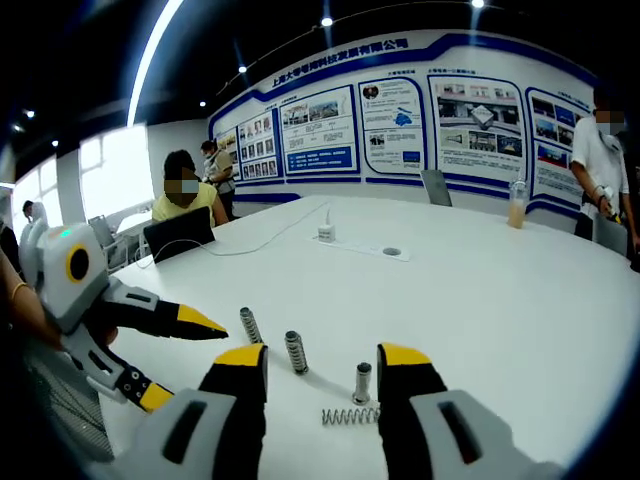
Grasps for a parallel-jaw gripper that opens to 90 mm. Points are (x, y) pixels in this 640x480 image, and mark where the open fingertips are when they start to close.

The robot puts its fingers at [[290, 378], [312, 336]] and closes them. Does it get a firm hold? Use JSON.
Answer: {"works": true}

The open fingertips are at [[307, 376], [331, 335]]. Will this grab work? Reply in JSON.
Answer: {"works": false, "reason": "slips"}

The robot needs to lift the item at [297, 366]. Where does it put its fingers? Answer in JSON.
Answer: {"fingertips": [[286, 369], [303, 340]]}

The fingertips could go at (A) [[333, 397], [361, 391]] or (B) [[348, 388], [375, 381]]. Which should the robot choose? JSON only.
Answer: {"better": "B", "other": "finger_hits_object"}

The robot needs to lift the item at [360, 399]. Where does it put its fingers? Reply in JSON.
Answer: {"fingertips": [[349, 400], [373, 372]]}

